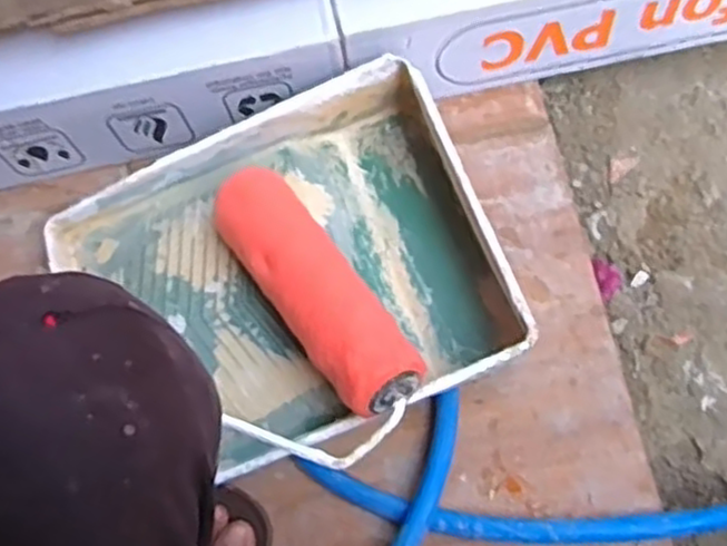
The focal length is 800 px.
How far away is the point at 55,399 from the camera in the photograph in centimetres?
22.7

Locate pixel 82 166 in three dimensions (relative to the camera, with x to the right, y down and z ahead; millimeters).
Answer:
(-259, -98, 749)

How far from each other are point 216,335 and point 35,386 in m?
0.428

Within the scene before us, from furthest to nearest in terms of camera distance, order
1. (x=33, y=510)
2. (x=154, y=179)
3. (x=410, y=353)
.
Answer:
(x=154, y=179)
(x=410, y=353)
(x=33, y=510)

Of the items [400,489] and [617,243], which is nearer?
[400,489]

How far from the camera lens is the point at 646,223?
0.744m

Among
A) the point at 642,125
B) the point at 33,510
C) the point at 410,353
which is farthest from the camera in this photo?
the point at 642,125

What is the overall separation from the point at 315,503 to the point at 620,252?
35.6 cm

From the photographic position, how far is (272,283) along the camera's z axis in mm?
588

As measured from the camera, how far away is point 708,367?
0.682 meters

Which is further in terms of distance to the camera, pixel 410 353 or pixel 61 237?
pixel 61 237

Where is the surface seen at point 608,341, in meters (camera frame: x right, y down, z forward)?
(0.202, 0.056, 0.655)

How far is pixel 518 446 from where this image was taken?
639mm

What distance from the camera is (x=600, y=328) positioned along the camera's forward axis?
66.0 cm

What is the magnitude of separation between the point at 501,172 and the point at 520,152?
27 millimetres

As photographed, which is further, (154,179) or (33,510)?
(154,179)

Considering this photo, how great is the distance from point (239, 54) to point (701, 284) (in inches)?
17.74

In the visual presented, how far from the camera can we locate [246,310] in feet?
2.163

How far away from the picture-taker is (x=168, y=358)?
0.268 m

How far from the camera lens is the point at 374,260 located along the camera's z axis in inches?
26.52

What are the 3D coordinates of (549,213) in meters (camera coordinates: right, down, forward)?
(0.163, -0.052, 0.699)

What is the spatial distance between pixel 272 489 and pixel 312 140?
29.8 cm

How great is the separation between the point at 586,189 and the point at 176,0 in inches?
15.87
